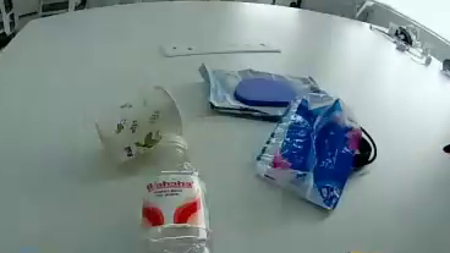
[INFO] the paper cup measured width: 5 cm
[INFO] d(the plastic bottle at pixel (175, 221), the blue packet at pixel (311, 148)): 17 cm
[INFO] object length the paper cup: 9 cm
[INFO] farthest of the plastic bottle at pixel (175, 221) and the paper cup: The paper cup
